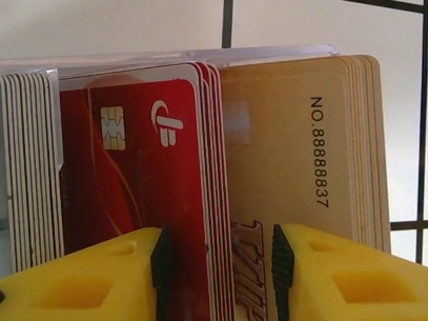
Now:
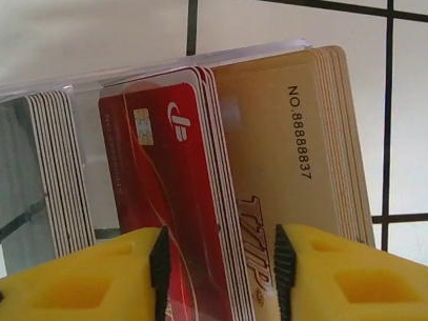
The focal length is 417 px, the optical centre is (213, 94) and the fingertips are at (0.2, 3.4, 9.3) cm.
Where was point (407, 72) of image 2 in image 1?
out of view
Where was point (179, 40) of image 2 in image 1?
[213, 33]
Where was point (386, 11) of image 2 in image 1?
[422, 7]
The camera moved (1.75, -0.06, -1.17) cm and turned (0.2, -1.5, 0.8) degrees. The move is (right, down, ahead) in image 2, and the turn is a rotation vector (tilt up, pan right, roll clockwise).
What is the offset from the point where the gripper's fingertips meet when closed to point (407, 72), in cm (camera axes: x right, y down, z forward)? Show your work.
Same point in image 1: out of view, so can't triangulate
Estimated depth ≈ 20.6 cm
Right of the camera = (x - centre x) · depth / focal length = (407 - 213) · 20.6 / 417 = 9.6 cm
Down from the camera = (y - centre y) · depth / focal length = (72 - 94) · 20.6 / 417 = -1.1 cm
Offset = (right, down, depth) - fingertips = (9.6, -1.1, 20.6) - (0.2, 3.4, 9.3) = (9.4, -4.5, 11.3) cm
Between the fingers? no
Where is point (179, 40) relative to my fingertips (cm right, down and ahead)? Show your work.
Same point in image 1: (213, 33)
Lens distortion: small
Corrected for the turn = (213, 33) rotated by (-0.2, 1.5, -0.8) degrees = (223, 34)
Disparity in x = 223 - 179 = 44 px
Pixels from centre = 223 - 213 = 10 px
Depth = (focal length · move right - pixels from centre · move ahead) / disparity = (417 · 1.75 - 10 · (-1.17)) / 44 = (729.75 - (-11.7)) / 44 = 741.45 / 44 = 16.9 cm
Right of the camera = (x - centre x) · depth / focal length = (179 - 213) · 16.9 / 417 = -1.4 cm
Down from the camera = (y - centre y) · depth / focal length = (40 - 94) · 16.9 / 417 = -2.2 cm
Offset = (right, down, depth) - fingertips = (-1.4, -2.2, 16.9) - (0.2, 3.4, 9.3) = (-1.6, -5.6, 7.6) cm
Between the fingers? no
